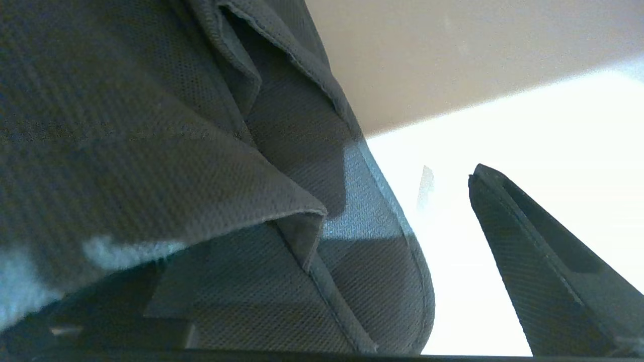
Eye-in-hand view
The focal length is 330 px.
What's the z-distance of pixel 485,72 from the camera, in metres? Round it.

0.22 m

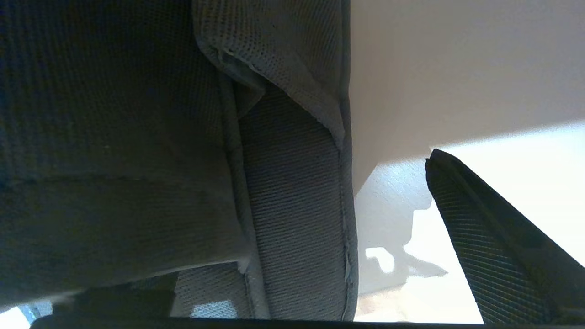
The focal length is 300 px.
What's the z-distance of pixel 301,223 from the camera, in metres? Round it.

0.15 m

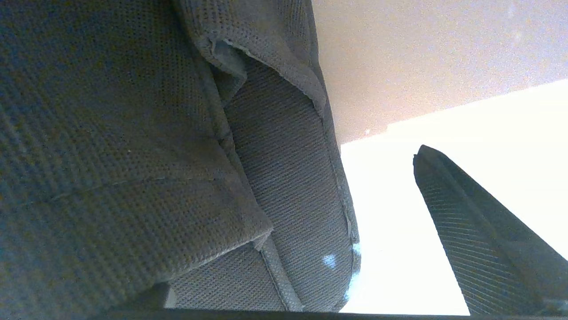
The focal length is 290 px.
What's the z-distance of pixel 477,279 from the camera, in metres? Round it.

0.08 m

